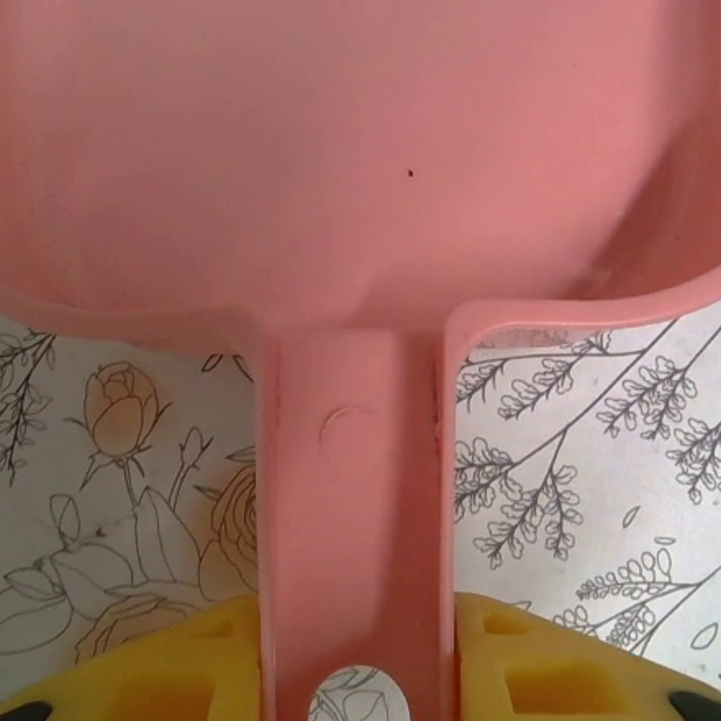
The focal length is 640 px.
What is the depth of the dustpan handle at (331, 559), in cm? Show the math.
Physical span: about 2.3 cm
Edges: (260, 561), (450, 557)
Span in pixels = sqrt((450 - 260)^2 + (561 - 557)^2) = 190 px
Distance = focal length * physical span / span in pixels = 640 * 2.3 / 190 = 7.7 cm
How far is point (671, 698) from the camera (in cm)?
6.2
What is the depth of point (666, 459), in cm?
12.3
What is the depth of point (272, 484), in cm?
7.8
